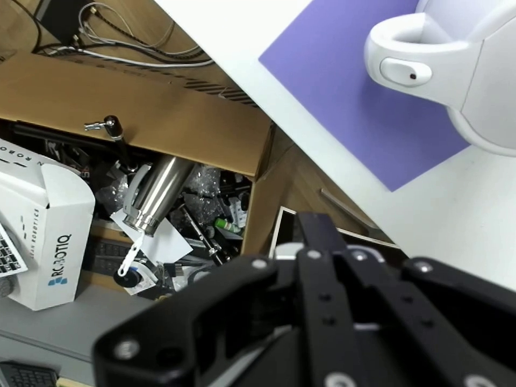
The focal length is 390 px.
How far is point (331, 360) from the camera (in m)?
0.074
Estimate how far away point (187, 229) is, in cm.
107.2
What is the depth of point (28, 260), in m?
1.008
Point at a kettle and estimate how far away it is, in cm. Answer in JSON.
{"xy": [504, 97], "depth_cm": 27.4}
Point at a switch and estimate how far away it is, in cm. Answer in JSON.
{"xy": [405, 72], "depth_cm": 28.6}
